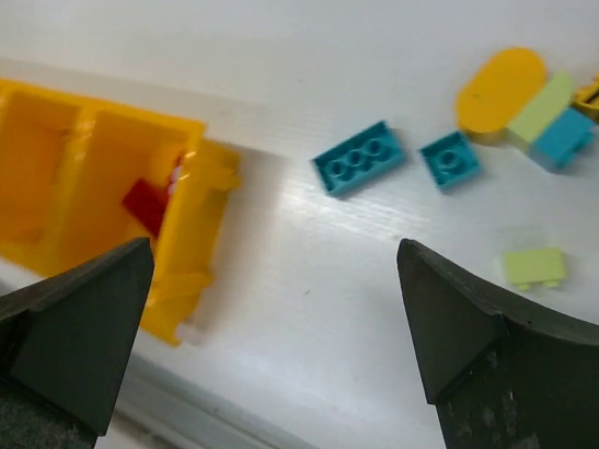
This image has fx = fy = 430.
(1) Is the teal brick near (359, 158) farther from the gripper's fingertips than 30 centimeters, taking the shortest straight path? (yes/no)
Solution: No
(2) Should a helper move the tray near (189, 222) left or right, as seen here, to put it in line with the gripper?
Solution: right
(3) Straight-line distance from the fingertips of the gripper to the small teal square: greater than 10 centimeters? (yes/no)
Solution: Yes
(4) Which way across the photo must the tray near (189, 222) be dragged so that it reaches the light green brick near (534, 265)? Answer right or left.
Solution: right
